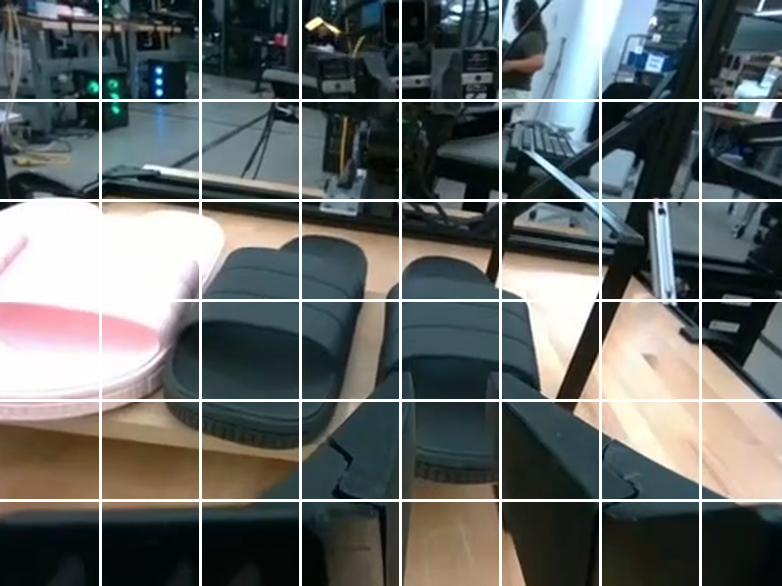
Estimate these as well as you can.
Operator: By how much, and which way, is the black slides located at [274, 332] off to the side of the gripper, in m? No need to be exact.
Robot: 0.08 m to the left
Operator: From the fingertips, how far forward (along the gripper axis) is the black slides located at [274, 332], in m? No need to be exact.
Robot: 0.16 m
